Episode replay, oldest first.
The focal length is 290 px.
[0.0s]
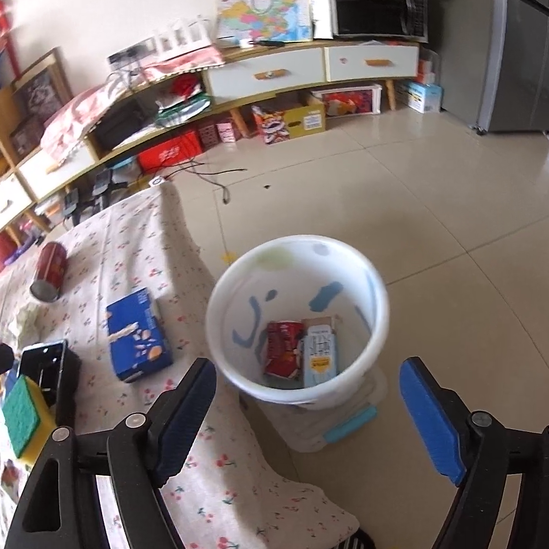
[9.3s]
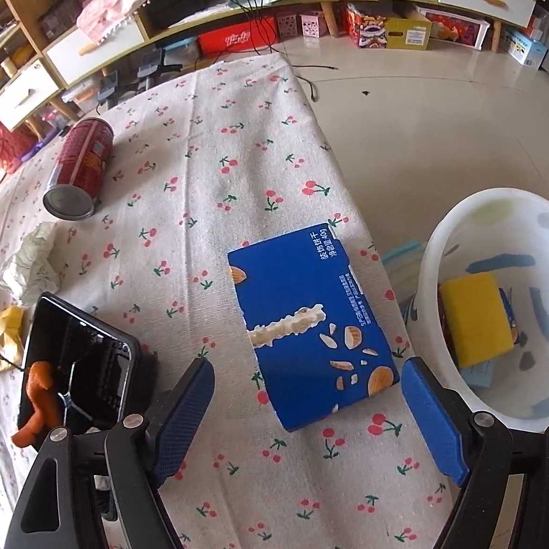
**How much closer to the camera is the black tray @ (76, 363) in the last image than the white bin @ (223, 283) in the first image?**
18.6 cm.

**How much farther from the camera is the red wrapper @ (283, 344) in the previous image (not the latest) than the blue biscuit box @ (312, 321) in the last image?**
27.5 cm.

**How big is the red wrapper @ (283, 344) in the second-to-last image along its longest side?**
8.5 cm.

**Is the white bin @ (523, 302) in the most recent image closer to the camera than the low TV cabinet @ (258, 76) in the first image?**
Yes.

